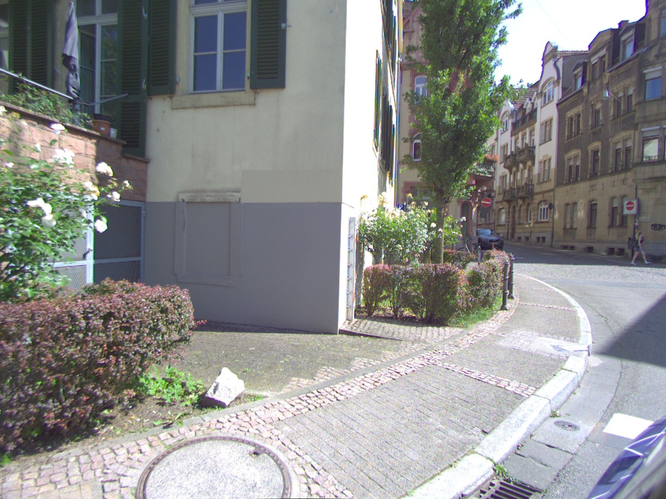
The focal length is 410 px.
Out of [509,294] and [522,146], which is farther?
[522,146]

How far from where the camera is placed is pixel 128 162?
5.67 m

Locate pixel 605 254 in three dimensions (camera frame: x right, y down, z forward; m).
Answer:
(17.74, 0.28, 28.33)

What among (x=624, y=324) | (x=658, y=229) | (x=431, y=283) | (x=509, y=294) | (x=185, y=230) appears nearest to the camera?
(x=185, y=230)

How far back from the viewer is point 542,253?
2827 centimetres

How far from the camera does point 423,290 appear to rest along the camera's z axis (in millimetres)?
6409

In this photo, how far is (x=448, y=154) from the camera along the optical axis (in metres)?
11.4

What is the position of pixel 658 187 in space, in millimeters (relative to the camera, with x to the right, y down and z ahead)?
(18346, -3395, 24664)

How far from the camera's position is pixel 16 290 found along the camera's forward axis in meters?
2.88

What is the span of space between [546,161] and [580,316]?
3495 centimetres

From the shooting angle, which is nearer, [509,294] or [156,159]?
[156,159]

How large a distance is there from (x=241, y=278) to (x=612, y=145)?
31310 mm

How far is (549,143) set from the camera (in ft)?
123

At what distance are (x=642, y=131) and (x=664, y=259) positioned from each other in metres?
7.10

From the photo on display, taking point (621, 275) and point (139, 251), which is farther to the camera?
point (621, 275)

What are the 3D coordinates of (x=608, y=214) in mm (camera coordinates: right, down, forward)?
(18422, -2290, 29103)

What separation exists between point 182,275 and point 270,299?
1.40m

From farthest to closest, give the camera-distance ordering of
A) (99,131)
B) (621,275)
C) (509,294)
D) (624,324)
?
(621,275) → (509,294) → (624,324) → (99,131)

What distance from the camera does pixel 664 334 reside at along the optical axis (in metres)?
7.03

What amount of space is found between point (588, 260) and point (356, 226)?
21832mm

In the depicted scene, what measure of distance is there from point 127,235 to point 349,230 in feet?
11.1

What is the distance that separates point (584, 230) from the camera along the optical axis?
105 ft

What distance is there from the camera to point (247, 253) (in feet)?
19.0
